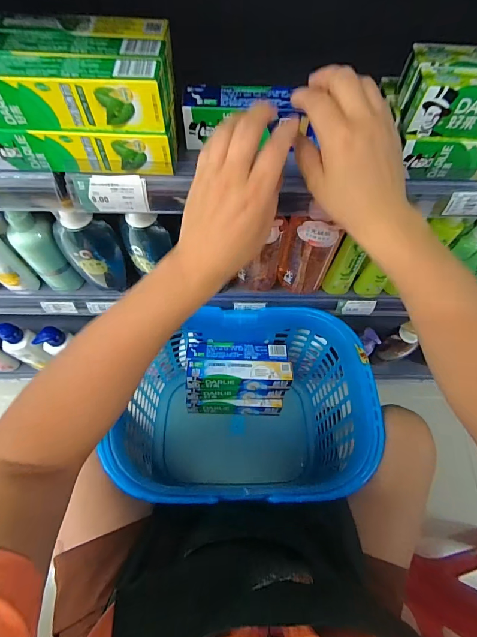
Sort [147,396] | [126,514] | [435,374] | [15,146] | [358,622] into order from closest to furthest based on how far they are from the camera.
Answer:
[435,374], [15,146], [358,622], [126,514], [147,396]

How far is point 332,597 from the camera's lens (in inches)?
17.08

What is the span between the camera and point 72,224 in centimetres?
45.9

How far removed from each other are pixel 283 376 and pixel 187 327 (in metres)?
0.20

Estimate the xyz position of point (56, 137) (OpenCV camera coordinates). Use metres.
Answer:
(-0.174, -0.173, 0.326)

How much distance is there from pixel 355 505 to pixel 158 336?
0.38m

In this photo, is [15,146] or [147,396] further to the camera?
[147,396]

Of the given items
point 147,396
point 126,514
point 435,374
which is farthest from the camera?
point 147,396

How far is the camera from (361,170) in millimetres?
267

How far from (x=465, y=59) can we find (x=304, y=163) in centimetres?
18.6

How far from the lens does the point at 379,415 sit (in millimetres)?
517

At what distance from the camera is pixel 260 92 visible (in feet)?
1.18

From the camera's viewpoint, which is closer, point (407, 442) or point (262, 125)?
point (262, 125)

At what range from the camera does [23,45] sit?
0.31 metres

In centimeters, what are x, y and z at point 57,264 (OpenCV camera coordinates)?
(-29.1, -8.7, 54.8)

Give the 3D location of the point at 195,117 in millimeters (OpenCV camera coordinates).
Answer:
(-45, -207, 351)

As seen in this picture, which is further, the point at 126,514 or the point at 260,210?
the point at 126,514

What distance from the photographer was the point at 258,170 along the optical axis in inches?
10.48

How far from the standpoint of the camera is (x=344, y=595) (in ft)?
1.42

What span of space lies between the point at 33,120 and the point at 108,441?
389mm

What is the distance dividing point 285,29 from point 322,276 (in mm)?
376

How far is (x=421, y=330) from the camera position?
29.5 cm

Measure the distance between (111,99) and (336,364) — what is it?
519 millimetres
